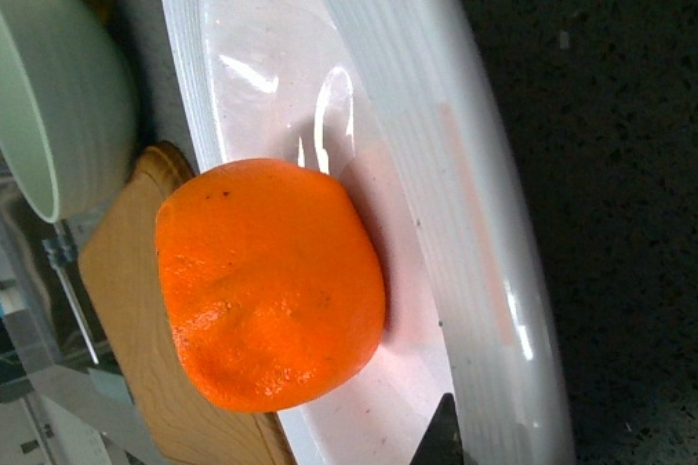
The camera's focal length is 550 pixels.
closer to camera (the orange vs the plate): the plate
width across the orange: 59 mm
